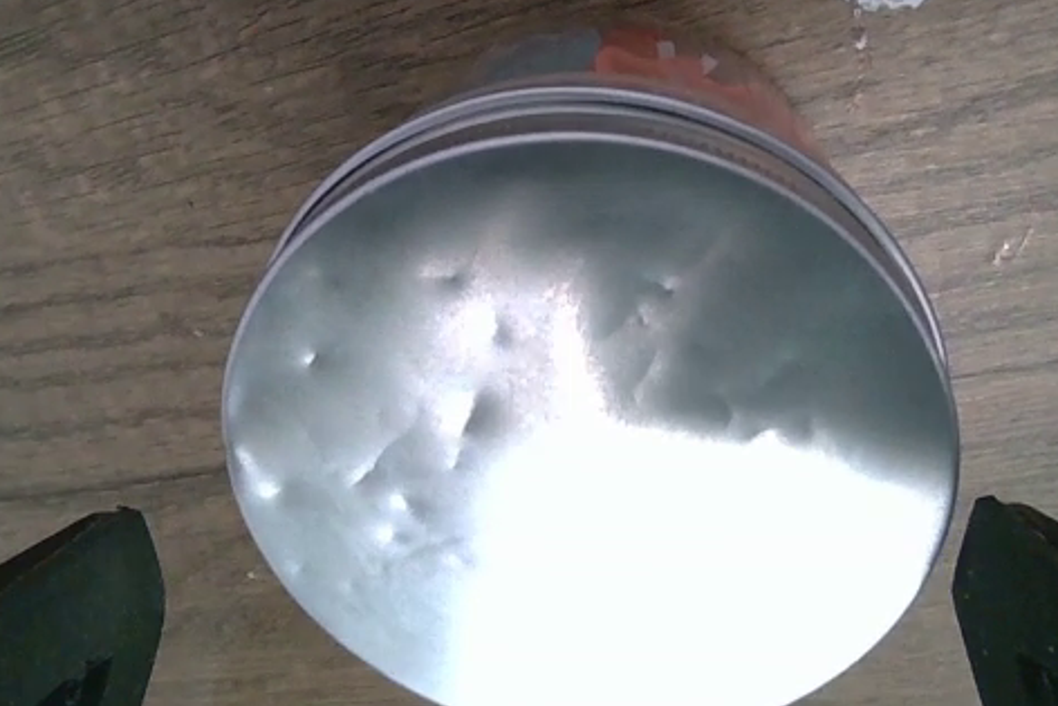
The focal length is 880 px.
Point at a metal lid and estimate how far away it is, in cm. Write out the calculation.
Pixel: (592, 431)
Opposite edges: (227, 437), (956, 437)
Span in the image = 956 − 227 = 729 px
Actual span ≈ 8.1 cm
Depth = focal length × actual span ÷ span in the image = 880 × 8.1 ÷ 729 = 9.8 cm
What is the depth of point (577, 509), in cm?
10.0
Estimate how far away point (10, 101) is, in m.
0.162
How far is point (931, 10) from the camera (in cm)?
14.3
